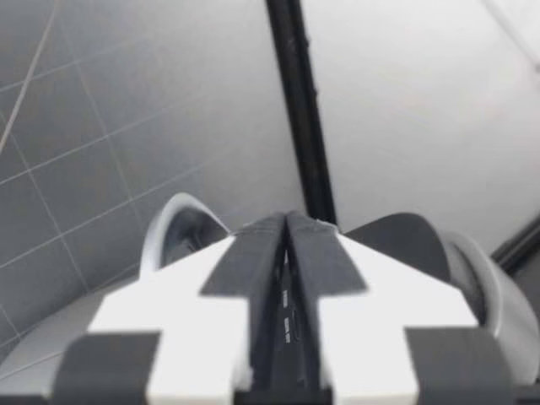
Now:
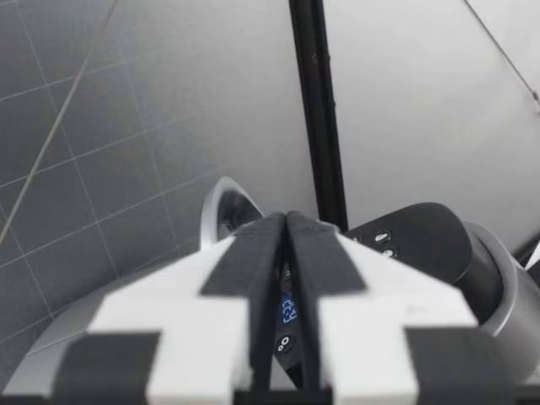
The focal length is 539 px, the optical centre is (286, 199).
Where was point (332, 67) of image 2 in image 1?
[313, 53]
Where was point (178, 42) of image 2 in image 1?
[137, 36]
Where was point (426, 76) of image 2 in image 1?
[418, 56]
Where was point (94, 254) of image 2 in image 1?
[61, 268]
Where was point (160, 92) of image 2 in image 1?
[121, 92]
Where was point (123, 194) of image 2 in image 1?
[88, 204]
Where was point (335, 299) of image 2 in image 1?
on the gripper
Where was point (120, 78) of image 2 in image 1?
[74, 80]
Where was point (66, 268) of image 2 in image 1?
[30, 286]
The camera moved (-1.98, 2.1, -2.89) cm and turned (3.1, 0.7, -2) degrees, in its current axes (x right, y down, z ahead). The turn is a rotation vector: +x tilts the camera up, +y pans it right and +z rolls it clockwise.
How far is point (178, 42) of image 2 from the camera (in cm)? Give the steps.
Same point in image 1: (137, 36)
Lens distortion: small
Corrected for the turn = (137, 36) rotated by (-3.1, -0.7, 2) degrees = (137, 62)
Parallax in x = 137 - 178 = -41 px
Pixels from centre = 137 - 286 = -149 px
Depth = (focal length × move right - pixels from centre × move ahead) / parallax = (539 × (-1.98) - (-149) × (-2.89)) / (-41) = (-1067.22 - 430.61) / (-41) = -1497.83 / (-41) = 36.5 cm
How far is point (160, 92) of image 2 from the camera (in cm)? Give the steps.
Same point in image 1: (121, 92)
Lens distortion: small
Corrected for the turn = (121, 92) rotated by (-3.1, -0.7, 2) degrees = (119, 116)
Parallax in x = 119 - 160 = -41 px
Pixels from centre = 119 - 286 = -167 px
Depth = (focal length × move right - pixels from centre × move ahead) / parallax = (539 × (-1.98) - (-167) × (-2.89)) / (-41) = (-1067.22 - 482.63) / (-41) = -1549.85 / (-41) = 37.8 cm
